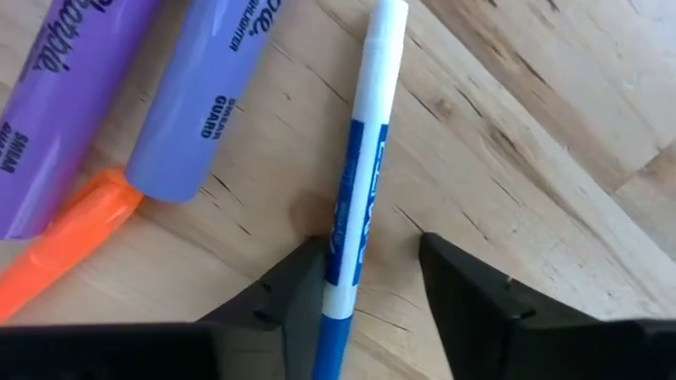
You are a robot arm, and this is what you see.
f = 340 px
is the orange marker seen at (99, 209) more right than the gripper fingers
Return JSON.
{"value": false}
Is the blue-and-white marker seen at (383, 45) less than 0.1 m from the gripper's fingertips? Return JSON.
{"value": true}
